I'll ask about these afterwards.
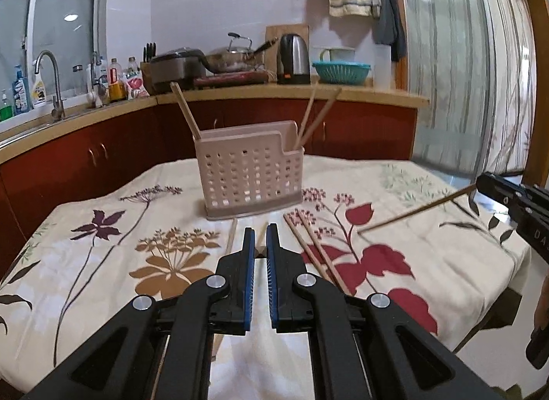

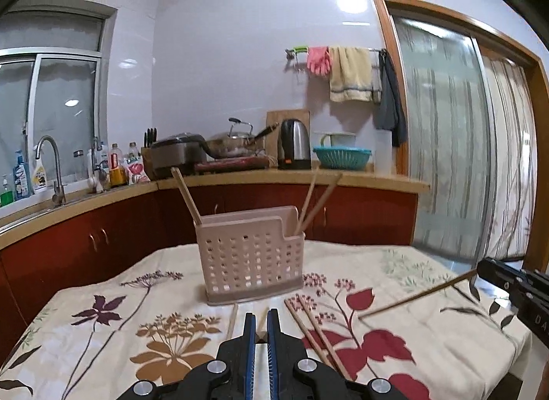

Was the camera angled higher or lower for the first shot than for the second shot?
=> lower
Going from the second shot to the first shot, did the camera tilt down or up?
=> down
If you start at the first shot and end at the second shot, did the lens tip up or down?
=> up
